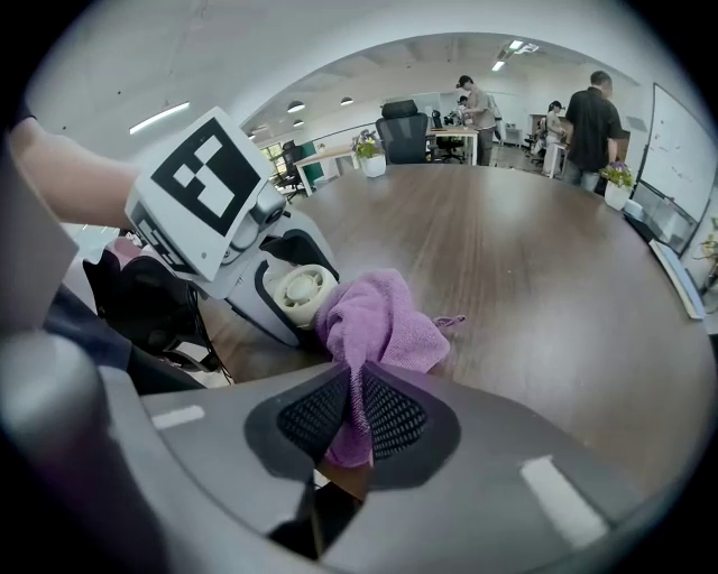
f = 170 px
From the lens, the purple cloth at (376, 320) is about 0.122 meters away.
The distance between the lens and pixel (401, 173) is 0.520 meters.
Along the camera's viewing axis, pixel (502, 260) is 0.183 meters out.
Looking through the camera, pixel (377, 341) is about 0.116 meters away.
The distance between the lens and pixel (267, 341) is 0.189 meters.
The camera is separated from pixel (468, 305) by 0.159 meters.
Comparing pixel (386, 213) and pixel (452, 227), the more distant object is pixel (386, 213).
